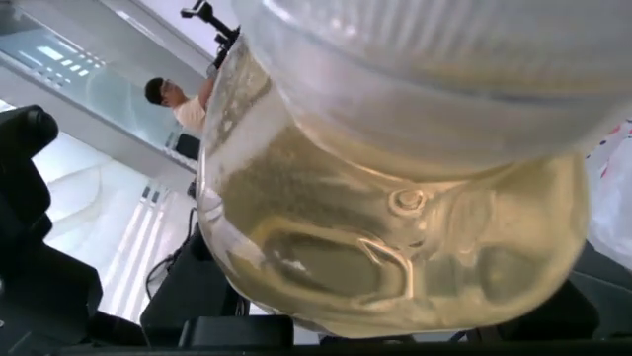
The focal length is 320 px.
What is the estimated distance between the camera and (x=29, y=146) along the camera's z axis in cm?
21.0

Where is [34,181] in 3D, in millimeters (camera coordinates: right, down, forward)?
(-190, 4, 214)

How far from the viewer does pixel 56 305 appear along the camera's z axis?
0.746 feet

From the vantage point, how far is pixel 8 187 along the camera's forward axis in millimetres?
199

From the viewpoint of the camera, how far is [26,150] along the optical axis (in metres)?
0.209

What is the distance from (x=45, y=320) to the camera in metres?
0.225

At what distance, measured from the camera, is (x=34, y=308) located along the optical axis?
0.719 ft

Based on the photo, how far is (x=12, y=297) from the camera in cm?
21.1

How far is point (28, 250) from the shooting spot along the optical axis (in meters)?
0.217

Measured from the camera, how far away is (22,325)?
0.223m
